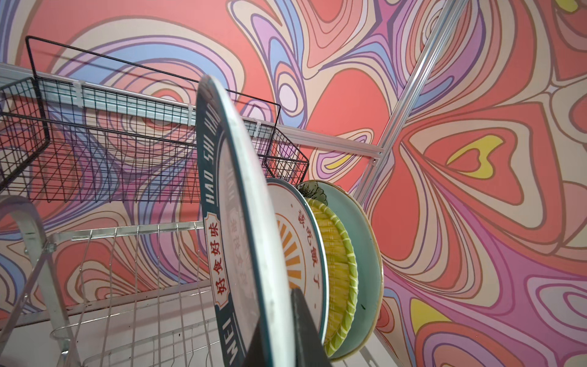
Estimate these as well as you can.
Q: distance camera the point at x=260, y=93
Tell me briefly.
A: The camera is 45.9cm from the point at x=260, y=93.
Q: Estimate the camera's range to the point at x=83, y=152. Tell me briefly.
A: That's 36.8cm.
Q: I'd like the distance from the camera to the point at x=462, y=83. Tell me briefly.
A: The camera is 51.4cm from the point at x=462, y=83.
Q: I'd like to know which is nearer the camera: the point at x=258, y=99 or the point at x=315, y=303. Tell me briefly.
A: The point at x=315, y=303 is nearer.
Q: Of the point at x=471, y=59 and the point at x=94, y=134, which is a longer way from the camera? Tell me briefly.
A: Looks like the point at x=471, y=59.
